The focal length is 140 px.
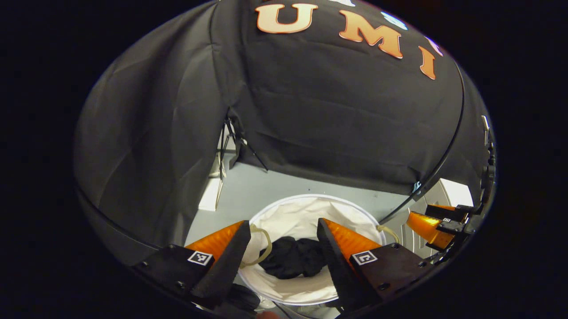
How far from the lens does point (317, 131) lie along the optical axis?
0.842 meters

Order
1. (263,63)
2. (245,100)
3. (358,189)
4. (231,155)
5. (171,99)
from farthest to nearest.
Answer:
(231,155), (358,189), (245,100), (263,63), (171,99)

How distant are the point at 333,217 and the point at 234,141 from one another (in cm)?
88.0

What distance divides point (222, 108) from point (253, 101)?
204mm

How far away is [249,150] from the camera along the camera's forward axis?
108.0 cm

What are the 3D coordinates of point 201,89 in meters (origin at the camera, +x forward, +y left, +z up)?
(0.593, 0.452, 0.454)

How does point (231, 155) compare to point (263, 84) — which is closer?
point (263, 84)

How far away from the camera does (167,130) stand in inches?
19.86

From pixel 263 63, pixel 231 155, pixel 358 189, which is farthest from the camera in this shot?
pixel 231 155

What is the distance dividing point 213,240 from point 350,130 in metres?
0.860

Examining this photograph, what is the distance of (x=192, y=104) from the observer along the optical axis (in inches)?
23.39

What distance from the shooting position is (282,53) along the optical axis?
51.9 cm

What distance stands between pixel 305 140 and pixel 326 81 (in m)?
0.450

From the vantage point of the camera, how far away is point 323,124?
0.800m

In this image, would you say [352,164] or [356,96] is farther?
[352,164]

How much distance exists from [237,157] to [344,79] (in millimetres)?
999

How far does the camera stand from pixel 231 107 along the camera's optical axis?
2.674 ft

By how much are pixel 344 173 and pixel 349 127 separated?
0.396 m

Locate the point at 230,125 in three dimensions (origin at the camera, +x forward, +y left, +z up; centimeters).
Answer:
(91.3, 36.2, 28.8)

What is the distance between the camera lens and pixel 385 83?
46.6 cm

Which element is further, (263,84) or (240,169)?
(240,169)

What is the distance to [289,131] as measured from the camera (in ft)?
2.927

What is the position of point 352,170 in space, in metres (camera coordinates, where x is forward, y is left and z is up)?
(0.928, -0.497, -0.072)
